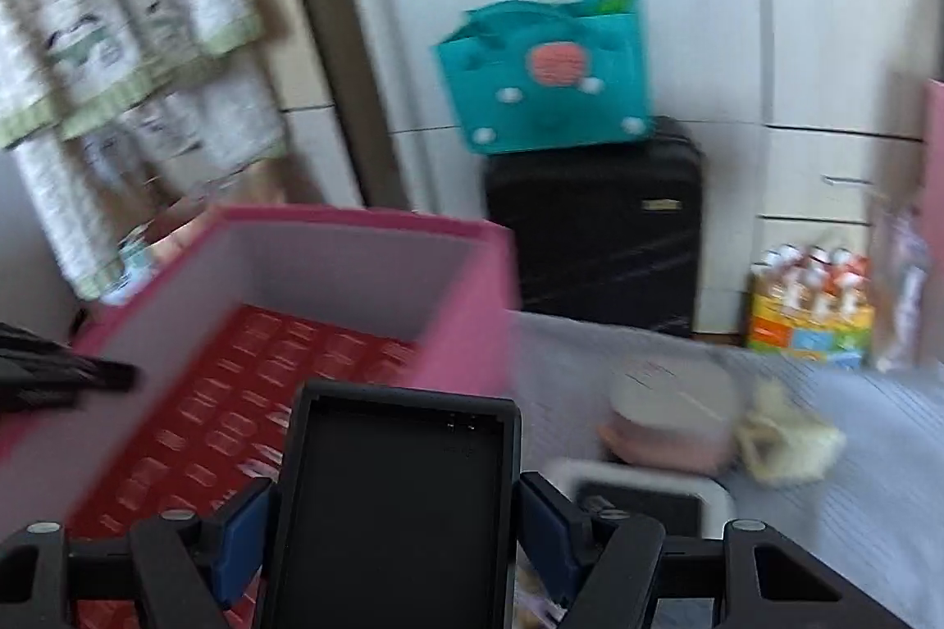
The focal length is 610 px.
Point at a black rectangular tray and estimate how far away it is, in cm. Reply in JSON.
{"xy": [397, 522], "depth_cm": 12.0}
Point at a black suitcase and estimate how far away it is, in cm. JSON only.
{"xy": [598, 227], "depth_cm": 89.6}
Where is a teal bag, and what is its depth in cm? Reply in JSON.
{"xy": [544, 79], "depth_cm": 78.3}
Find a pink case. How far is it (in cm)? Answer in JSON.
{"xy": [668, 420], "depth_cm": 28.3}
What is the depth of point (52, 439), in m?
0.301
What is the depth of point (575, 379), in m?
0.366
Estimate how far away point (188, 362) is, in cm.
39.8
